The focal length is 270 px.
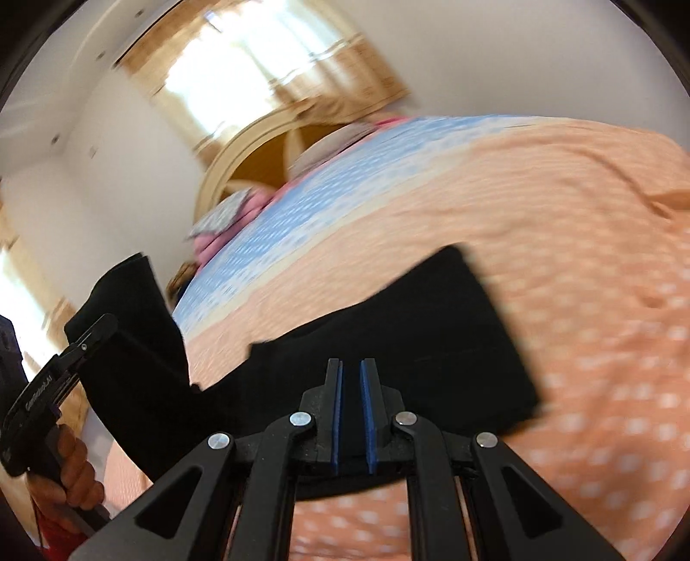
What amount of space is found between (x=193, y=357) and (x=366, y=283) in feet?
1.51

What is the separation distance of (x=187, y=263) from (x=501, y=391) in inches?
85.45

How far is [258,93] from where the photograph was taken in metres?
1.36

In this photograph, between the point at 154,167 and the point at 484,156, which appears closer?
the point at 484,156

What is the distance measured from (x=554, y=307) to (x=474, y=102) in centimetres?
209.8

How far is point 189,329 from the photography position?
2.188ft

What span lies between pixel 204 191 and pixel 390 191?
1775mm

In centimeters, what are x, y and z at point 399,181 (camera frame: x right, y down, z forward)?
(10.2, -22.6, 47.3)

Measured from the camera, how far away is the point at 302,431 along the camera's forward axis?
0.209 ft

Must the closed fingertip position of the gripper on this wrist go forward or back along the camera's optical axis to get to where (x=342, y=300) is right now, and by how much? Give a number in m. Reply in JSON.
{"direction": "forward", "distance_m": 0.147}

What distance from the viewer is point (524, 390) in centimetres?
9.9

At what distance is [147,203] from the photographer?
1.65 metres

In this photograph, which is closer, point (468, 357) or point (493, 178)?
point (468, 357)

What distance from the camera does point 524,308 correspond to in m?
0.14

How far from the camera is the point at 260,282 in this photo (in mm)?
531

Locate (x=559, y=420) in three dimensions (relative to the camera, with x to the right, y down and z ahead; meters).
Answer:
(0.106, 0.061, 0.090)

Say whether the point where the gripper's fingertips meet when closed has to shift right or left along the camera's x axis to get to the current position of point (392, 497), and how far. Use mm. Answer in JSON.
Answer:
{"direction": "right", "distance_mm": 25}

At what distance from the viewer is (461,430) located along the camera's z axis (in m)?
0.10

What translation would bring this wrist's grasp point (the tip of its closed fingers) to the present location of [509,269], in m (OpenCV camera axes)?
(0.112, -0.056, 0.031)

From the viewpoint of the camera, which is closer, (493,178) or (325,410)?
(325,410)

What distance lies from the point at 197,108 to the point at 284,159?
0.84 metres

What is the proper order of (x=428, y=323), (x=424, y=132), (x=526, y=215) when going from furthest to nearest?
(x=424, y=132) > (x=526, y=215) > (x=428, y=323)

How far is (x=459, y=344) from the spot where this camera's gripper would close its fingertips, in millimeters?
59

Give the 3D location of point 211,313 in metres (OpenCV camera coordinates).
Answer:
(-0.350, 0.042, 0.623)

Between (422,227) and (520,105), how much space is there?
4.857 feet

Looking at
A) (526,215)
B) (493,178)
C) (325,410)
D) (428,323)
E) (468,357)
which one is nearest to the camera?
(325,410)

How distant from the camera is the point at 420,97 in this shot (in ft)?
4.65
